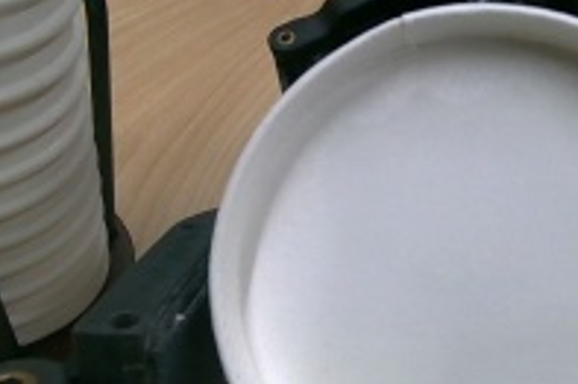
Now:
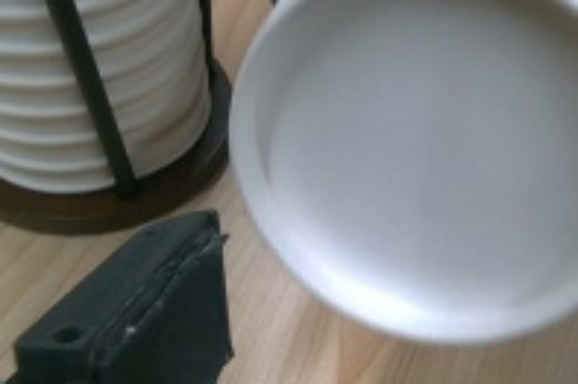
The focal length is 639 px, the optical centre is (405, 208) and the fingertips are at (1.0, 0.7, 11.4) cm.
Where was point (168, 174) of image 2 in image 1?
[57, 338]
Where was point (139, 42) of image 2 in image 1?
[26, 217]
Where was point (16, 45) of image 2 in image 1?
out of view
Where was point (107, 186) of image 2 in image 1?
out of view
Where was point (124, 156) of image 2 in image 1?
[7, 325]
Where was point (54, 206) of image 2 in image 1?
out of view
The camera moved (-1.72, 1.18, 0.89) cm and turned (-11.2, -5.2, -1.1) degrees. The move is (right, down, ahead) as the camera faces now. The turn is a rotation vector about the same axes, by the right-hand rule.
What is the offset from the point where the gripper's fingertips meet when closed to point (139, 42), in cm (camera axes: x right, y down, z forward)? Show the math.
In image 1: (26, 217)
Lens distortion: small
Corrected for the turn = (26, 217) rotated by (11.2, 5.2, 1.1) degrees = (96, 87)
Shift in y = 87 - 42 = 45 px
Pixels from centre = 87 - 208 = -121 px
Depth = (focal length * move down - pixels from centre * move ahead) / shift = (639 * 1.18 - (-121) * 0.89) / 45 = (754.02 - (-107.69)) / 45 = 861.71 / 45 = 19.1 cm
Right of the camera = (x - centre x) * depth / focal length = (139 - 405) * 19.1 / 639 = -8.0 cm
Down from the camera = (y - centre y) * depth / focal length = (42 - 208) * 19.1 / 639 = -5.0 cm
From the fingertips = (right, down, depth) - fingertips = (-8.0, -5.0, 19.1) - (1.0, 0.7, 11.4) = (-9.0, -5.7, 7.7) cm
Would closing now pinch that exact spot? no
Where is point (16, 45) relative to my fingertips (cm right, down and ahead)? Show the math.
In image 1: out of view, so can't triangulate
Depth ~ 16.9 cm
Right of the camera = (x - centre x) * depth / focal length = (16 - 405) * 16.9 / 639 = -10.3 cm
Down from the camera = (y - centre y) * depth / focal length = (45 - 208) * 16.9 / 639 = -4.3 cm
From the fingertips = (right, down, depth) - fingertips = (-10.3, -4.3, 16.9) - (1.0, 0.7, 11.4) = (-11.3, -5.0, 5.5) cm
Would closing now pinch that exact spot? no
